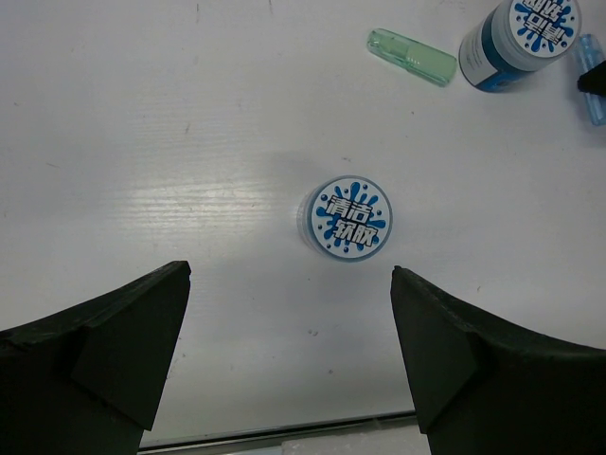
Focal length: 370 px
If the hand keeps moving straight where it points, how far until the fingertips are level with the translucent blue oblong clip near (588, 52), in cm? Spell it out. twenty-seven centimetres
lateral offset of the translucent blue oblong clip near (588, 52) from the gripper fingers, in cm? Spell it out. right by twenty-seven centimetres
